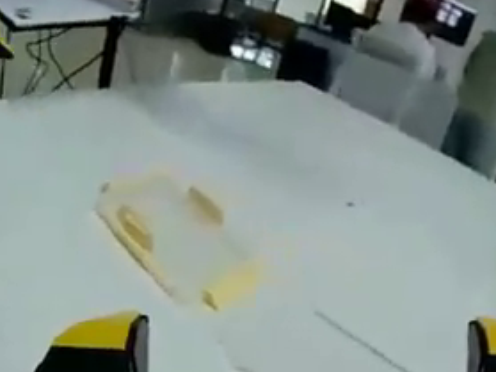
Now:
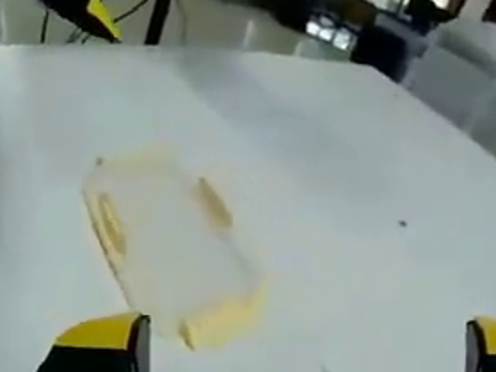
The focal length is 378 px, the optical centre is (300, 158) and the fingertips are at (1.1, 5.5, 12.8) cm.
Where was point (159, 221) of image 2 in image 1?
[166, 224]
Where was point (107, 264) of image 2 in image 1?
[134, 260]
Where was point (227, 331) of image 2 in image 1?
[238, 293]
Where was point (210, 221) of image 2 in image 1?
[205, 220]
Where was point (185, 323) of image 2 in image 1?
[208, 291]
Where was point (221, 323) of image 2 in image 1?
[232, 288]
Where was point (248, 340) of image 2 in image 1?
[255, 297]
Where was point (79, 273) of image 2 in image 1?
[111, 269]
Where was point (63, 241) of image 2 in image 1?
[95, 248]
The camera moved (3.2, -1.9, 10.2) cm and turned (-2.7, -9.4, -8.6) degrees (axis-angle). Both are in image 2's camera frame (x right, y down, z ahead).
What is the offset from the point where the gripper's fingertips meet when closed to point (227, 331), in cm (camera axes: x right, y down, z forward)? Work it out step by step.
In image 1: (238, 293)
Lens distortion: too large to triangulate
Depth ≈ 24.7 cm
Right of the camera ≈ -5.2 cm
Down from the camera ≈ 12.4 cm
Offset = (right, down, depth) - fingertips = (-5.2, 12.4, 24.7) - (1.1, 5.5, 12.8) = (-6.3, 6.9, 11.9) cm
Between the fingers? no
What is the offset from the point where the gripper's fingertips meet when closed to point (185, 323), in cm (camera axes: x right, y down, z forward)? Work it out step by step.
In image 1: (208, 291)
Lens distortion: noticeable, but triangulation still works here
Without the rotation = (208, 291) rotated by (2.7, 9.4, 8.6) degrees = (256, 258)
Shift in x = 256 - 185 = 71 px
Pixels from centre = 256 - 300 = -44 px
Depth = (focal length · move right - pixels from centre · move ahead) / shift = (378 · 3.2 - (-44) · 10.2) / 71 = (1209.6 - (-448.8)) / 71 = 1658.4 / 71 = 23.4 cm
Right of the camera ≈ -7.9 cm
Down from the camera ≈ 11.3 cm
Offset = (right, down, depth) - fingertips = (-7.9, 11.3, 23.4) - (1.1, 5.5, 12.8) = (-9.0, 5.8, 10.6) cm
Between the fingers? no
